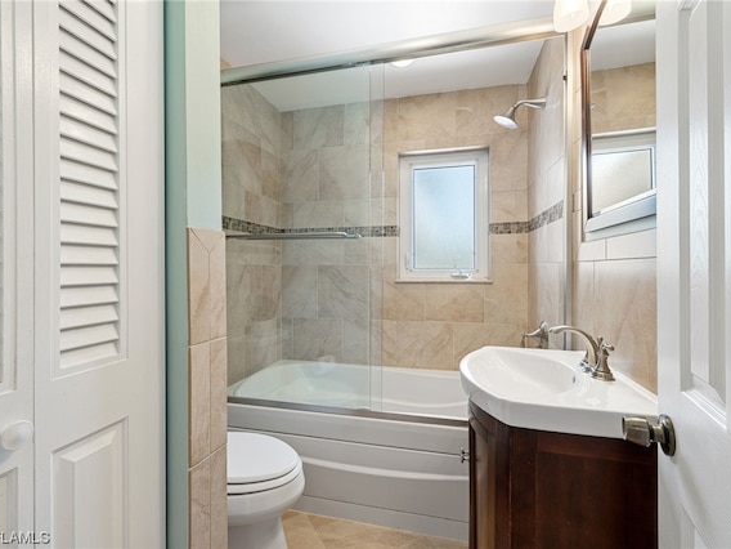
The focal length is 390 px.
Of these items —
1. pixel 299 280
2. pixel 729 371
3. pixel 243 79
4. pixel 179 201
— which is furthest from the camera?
pixel 299 280

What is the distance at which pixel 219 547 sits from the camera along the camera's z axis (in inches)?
35.6

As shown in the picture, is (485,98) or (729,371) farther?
(485,98)

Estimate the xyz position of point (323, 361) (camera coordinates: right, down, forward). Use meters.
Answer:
(-0.25, 0.52, 2.35)

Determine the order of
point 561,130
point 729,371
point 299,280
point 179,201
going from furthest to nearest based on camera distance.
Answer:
point 299,280 > point 561,130 > point 179,201 > point 729,371

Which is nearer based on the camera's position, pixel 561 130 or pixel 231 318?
pixel 561 130

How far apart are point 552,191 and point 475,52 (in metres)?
0.93

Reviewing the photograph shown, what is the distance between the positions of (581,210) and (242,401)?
1.76m

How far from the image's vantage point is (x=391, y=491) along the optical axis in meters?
1.73

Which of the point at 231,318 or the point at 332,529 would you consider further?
the point at 231,318

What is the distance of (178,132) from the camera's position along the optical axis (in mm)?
789

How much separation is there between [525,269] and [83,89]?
238 centimetres

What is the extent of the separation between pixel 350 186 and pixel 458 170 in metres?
0.82

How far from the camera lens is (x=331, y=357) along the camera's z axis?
2.34m

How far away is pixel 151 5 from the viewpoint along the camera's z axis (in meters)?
0.75

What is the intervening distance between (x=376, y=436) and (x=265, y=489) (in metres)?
0.57

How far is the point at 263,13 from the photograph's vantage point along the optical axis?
6.13 feet

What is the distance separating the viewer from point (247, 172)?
2.35 m

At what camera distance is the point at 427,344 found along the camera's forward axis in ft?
8.66

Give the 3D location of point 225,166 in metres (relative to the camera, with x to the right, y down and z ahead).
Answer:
(-0.77, -0.60, 2.19)

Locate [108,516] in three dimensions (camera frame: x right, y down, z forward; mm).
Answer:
(-436, 411, 677)

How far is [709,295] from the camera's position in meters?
0.49

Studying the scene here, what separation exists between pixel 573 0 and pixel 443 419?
5.28ft
